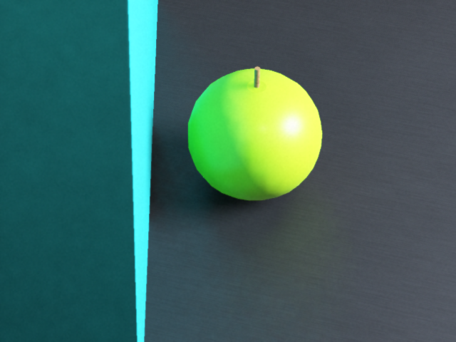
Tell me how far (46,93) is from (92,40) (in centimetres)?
2.6

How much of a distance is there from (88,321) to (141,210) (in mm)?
57

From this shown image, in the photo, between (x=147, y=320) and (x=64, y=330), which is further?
(x=147, y=320)

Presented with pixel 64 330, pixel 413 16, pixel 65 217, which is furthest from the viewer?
pixel 413 16

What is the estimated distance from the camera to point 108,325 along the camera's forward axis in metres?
0.565

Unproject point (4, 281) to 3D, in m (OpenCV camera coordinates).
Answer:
(-0.080, 0.040, 0.550)

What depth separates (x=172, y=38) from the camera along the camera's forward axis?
0.805 meters

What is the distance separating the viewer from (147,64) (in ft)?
2.154

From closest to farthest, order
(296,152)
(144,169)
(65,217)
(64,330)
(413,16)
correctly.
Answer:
(65,217)
(64,330)
(144,169)
(296,152)
(413,16)

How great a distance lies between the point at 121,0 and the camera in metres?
0.469

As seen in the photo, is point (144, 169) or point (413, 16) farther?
point (413, 16)

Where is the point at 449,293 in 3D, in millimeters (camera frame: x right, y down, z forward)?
(97, 54, 671)

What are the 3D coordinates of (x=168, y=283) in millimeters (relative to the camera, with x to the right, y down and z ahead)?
(-26, 49, 672)

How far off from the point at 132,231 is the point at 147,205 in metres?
0.151

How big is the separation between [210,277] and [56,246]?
0.486 feet

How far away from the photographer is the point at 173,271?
0.677 m

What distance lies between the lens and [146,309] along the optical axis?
66.0 centimetres

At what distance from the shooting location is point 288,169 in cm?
68.3

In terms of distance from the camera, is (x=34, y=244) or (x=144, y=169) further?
(x=144, y=169)

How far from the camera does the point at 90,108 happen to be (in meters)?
0.497

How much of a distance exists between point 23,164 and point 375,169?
259 millimetres

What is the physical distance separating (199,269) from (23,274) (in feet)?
0.474

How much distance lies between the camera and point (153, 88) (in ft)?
2.497
